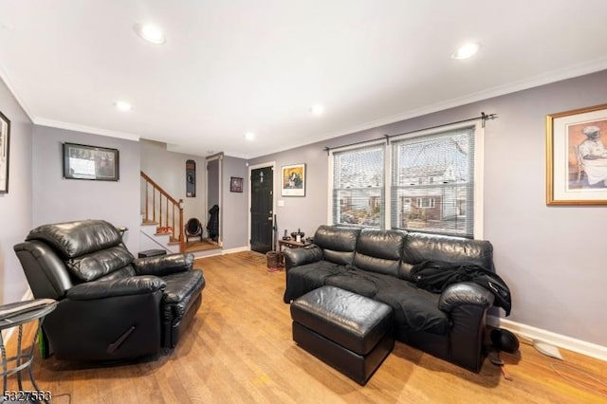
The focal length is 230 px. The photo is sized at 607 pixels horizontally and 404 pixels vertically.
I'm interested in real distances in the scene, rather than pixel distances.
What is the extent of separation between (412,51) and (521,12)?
624 millimetres

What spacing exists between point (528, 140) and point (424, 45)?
4.96ft

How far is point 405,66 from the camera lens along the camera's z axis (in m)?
2.01

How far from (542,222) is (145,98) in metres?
4.33

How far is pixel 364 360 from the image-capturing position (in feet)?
5.32

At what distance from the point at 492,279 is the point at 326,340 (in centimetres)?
159

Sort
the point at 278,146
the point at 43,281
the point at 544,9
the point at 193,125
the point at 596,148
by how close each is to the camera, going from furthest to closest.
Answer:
1. the point at 278,146
2. the point at 193,125
3. the point at 596,148
4. the point at 43,281
5. the point at 544,9

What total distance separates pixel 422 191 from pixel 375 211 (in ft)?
2.39

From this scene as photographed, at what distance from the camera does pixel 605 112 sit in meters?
1.91

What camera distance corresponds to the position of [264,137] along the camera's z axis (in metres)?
4.23

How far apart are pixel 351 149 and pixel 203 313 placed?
10.1ft

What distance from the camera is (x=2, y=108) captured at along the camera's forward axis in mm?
2182

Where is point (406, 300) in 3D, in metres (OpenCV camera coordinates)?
(0.91, 0.87, 2.03)

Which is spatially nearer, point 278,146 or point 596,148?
point 596,148

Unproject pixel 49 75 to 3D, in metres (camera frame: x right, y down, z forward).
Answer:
(-2.39, -1.19, 2.15)

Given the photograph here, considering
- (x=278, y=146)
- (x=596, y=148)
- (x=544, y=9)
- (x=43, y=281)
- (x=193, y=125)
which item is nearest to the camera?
(x=544, y=9)

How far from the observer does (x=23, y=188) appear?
288 cm

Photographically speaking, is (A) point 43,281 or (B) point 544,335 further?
(B) point 544,335

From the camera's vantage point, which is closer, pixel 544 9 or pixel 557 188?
pixel 544 9

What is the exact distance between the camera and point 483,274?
212 centimetres

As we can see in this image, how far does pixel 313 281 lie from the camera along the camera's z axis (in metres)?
2.62

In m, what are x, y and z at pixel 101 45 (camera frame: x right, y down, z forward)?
(-1.53, -1.18, 1.73)

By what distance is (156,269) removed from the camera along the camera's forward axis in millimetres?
2520
